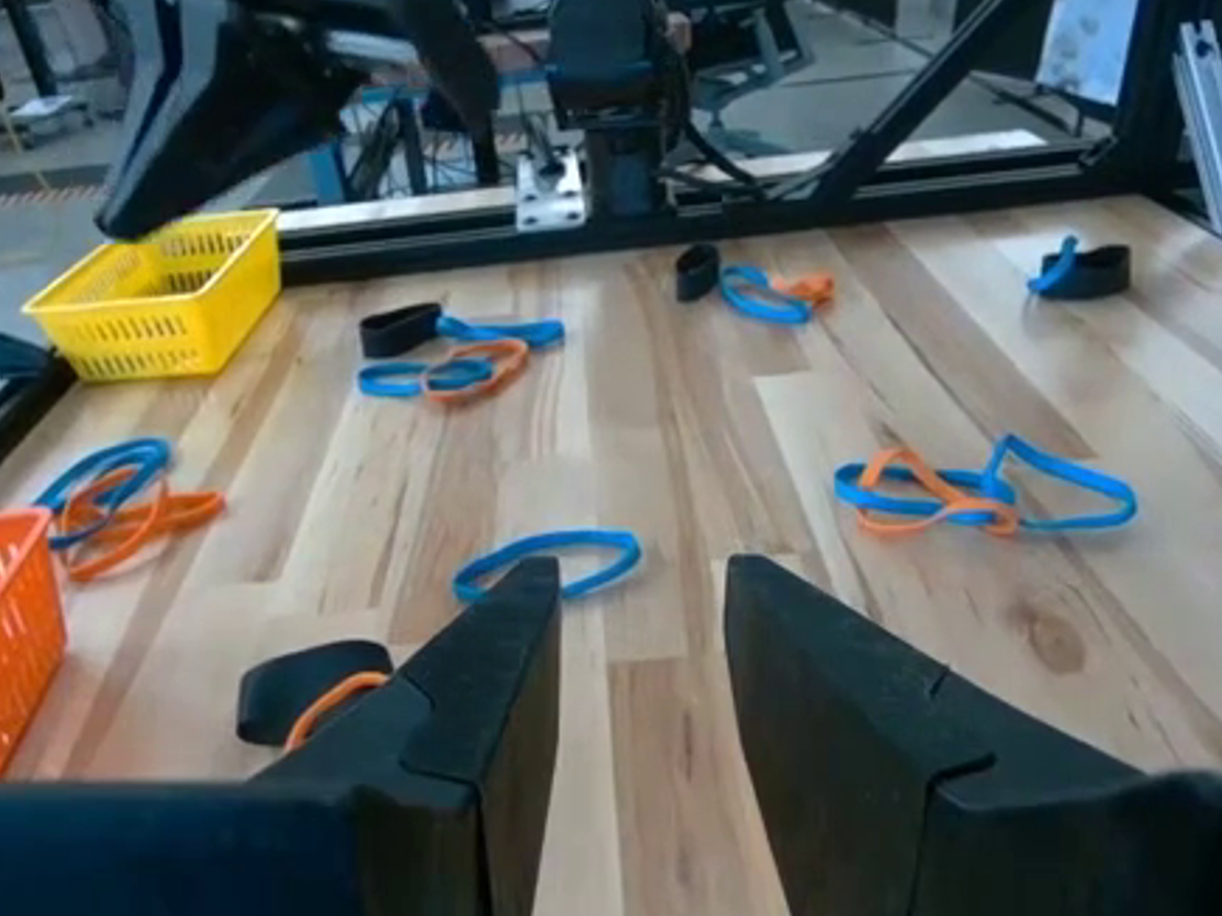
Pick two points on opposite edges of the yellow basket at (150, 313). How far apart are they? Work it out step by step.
True size ~ 15.9 cm
Edges: (23, 311), (278, 288)
Size in pixels = sqrt((278 - 23)**2 + (311 - 288)**2) = 256 px
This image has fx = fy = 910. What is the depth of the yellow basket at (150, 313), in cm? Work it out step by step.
Distance from the camera = focal length * true size / size in pixels = 910 * 15.9 / 256 = 56.5 cm
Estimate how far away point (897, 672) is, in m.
0.074
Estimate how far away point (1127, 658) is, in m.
0.299
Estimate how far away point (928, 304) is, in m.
0.531
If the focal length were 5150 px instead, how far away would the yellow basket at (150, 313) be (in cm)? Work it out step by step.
Distance from the camera = focal length * true size / size in pixels = 5150 * 15.9 / 256 = 319.9 cm
